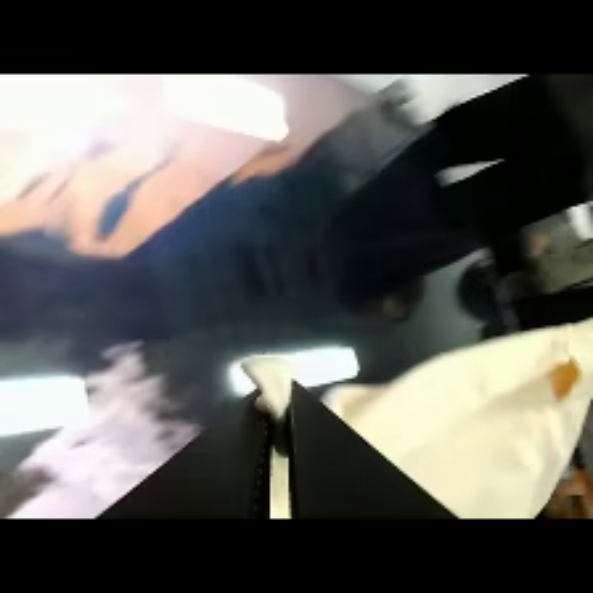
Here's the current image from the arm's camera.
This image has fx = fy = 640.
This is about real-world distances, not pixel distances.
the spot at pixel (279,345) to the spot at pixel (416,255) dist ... 0.389 m
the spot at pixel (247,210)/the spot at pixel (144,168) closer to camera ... the spot at pixel (144,168)
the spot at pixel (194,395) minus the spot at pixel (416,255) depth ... -0.418 m
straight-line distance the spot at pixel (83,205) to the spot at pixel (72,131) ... 0.070 m
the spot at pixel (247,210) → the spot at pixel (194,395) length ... 0.238 m
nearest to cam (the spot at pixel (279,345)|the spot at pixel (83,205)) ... the spot at pixel (83,205)
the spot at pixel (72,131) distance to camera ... 0.539 m
